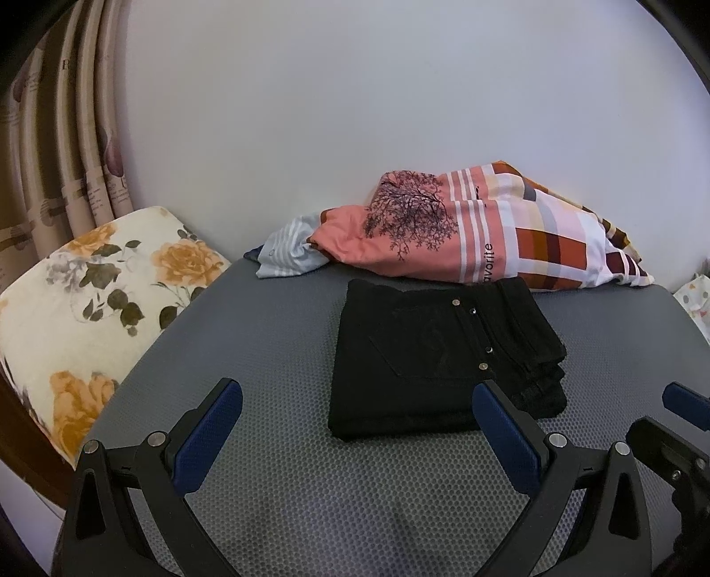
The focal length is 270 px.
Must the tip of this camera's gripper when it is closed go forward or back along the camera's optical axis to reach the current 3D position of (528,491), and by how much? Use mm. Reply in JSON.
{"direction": "back", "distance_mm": 74}

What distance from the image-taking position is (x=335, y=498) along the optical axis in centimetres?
19.8

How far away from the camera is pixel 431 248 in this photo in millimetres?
420

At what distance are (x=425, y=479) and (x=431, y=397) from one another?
82 millimetres

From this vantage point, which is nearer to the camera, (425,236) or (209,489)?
(209,489)

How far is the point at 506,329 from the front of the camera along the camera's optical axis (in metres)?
0.296

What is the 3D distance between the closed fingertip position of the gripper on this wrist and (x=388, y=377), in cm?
15.5

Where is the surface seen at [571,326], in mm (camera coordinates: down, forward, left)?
(43, 341, -350)

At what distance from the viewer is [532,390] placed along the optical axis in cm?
23.0

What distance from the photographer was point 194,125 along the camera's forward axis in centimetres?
51.5

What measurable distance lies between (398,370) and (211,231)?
0.672 metres

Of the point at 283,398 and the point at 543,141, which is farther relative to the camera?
the point at 543,141

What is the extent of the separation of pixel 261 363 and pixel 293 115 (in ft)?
1.679

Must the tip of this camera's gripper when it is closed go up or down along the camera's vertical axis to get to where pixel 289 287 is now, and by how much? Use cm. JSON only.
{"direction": "up", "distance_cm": 5.8}

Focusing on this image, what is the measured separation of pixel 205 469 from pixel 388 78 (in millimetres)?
624

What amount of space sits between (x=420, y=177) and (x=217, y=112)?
52.5cm

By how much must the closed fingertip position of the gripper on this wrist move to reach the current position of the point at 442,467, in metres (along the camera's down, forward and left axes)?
(0.123, 0.083, -0.081)

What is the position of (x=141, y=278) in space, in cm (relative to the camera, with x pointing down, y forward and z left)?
(-4.5, 42.9, 44.0)

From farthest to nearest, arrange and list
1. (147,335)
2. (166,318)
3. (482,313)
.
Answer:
1. (166,318)
2. (147,335)
3. (482,313)

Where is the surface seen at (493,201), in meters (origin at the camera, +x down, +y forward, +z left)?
(-0.172, 0.408, -0.238)

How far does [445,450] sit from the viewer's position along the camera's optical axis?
0.750ft

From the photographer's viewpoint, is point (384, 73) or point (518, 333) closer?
point (518, 333)

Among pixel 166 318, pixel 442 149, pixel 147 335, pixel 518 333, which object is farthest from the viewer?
pixel 442 149

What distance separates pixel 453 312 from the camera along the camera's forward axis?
0.343 m

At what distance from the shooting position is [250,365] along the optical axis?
34.0 centimetres

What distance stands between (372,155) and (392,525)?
1.991 feet

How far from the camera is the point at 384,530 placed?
16.9 centimetres
